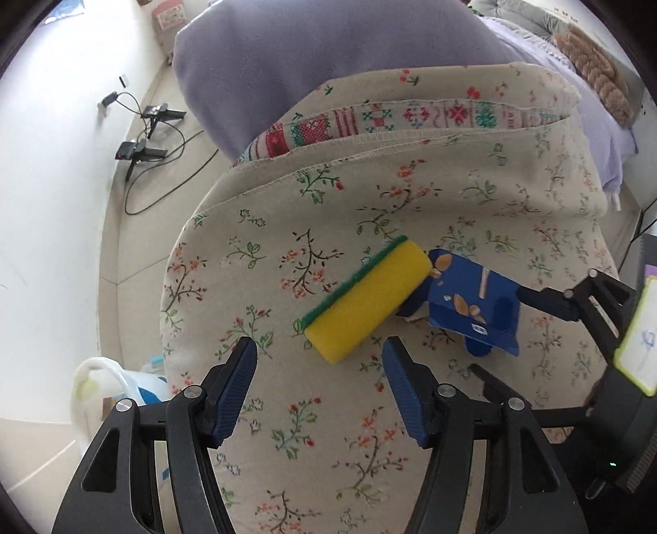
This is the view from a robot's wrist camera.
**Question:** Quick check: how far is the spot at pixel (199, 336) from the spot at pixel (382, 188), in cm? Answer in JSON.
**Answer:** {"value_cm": 18.8}

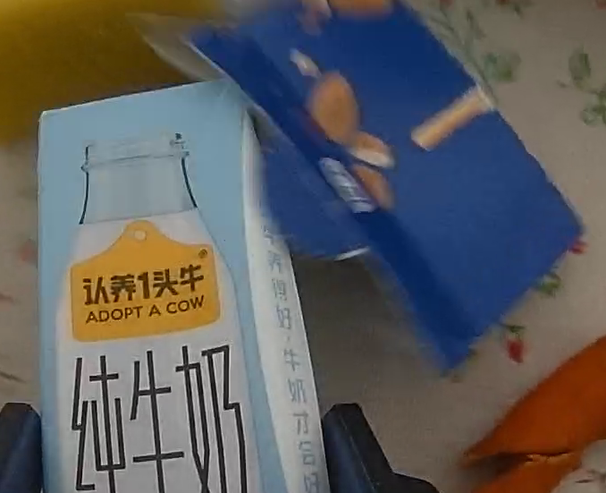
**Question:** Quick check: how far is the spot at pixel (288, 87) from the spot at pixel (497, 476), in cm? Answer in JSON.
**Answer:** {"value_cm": 9.7}

